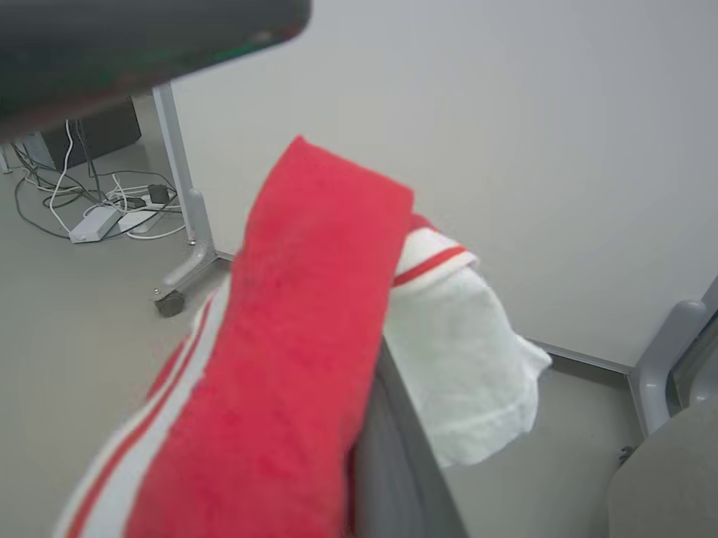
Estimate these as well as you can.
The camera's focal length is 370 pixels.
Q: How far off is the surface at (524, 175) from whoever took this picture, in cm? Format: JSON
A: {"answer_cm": 56}
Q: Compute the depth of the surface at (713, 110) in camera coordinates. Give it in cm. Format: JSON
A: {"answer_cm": 44}
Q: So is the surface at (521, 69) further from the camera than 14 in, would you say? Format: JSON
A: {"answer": true}
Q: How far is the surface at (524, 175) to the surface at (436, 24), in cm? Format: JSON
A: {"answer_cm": 25}
